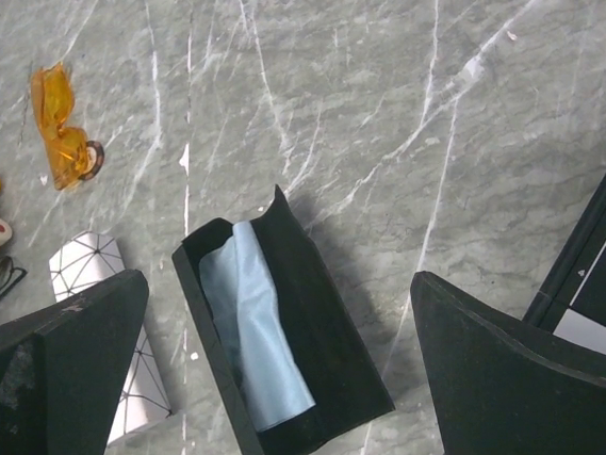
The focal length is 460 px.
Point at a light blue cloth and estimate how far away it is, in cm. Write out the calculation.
Location: (239, 287)
Endpoints: (224, 244), (284, 420)
Size in pixels = √((284 − 224)² + (420 − 244)²) = 186 px
Real size ≈ 13.1 cm
Depth = focal length × real size / size in pixels = 460 × 13.1 / 186 = 32.4 cm
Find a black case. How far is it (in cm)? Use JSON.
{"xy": [332, 359], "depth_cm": 29.4}
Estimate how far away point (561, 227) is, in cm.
26.4
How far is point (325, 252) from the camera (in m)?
0.32
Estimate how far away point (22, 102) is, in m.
0.51
